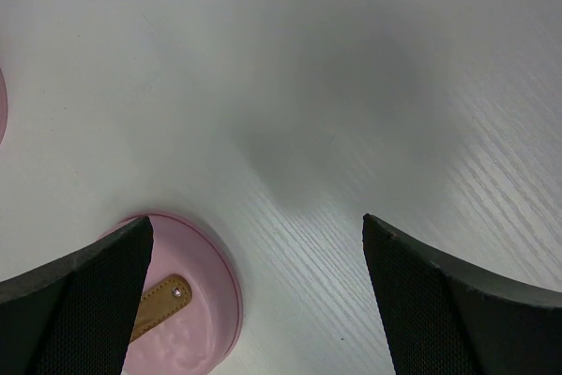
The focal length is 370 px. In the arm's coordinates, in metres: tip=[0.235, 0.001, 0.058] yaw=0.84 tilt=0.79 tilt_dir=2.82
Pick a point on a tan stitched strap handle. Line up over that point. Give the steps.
Tan stitched strap handle: at (171, 294)
Where the gripper would land: (291, 198)
Error right in the picture ≈ -0.062 m
Error up in the picture ≈ -0.055 m
Picture right, in the arm's axes = (cos(yaw), sin(yaw)) = (cos(0.84), sin(0.84)) = (0.667, 0.745)
Picture up, in the arm's axes = (-sin(yaw), cos(yaw)) = (-0.745, 0.667)
Move = error right × picture right + error up × picture up = -0.062 × (0.667, 0.745) + (-0.055) × (-0.745, 0.667) = (0.000, -0.083) m
Target = tip + move = (0.235, 0.001) + (0.000, -0.083) = (0.235, -0.082) m
Distance to move = √(0.000² + (-0.083)²) = 0.083 m
Already lined up (within 0.02 m)? 0.083 ≥ 0.02, so no
